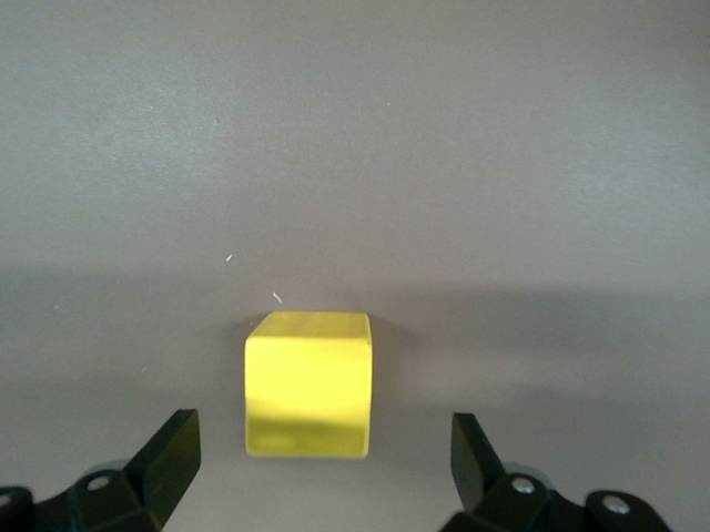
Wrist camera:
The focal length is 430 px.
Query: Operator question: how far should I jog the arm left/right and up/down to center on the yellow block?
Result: Left by 0.8 centimeters, up by 1.5 centimeters
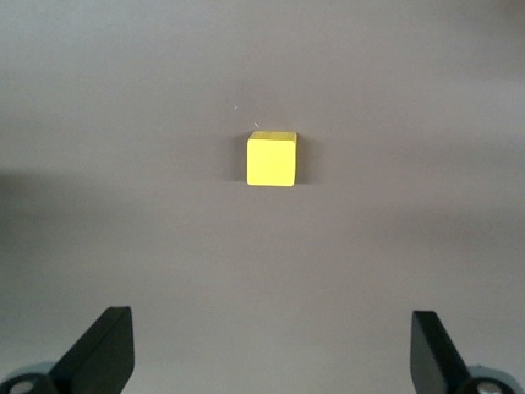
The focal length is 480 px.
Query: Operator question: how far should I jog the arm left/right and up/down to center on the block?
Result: Left by 2.3 centimeters, up by 1.0 centimeters
